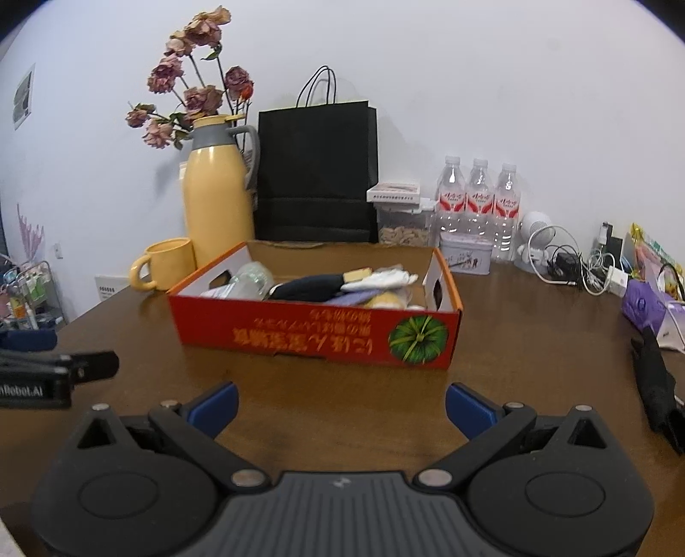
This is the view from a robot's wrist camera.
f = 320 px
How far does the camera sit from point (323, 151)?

59cm

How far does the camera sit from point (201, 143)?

50cm

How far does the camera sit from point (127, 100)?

72cm

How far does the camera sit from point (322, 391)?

30cm

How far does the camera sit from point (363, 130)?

54cm

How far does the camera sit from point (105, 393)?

27cm

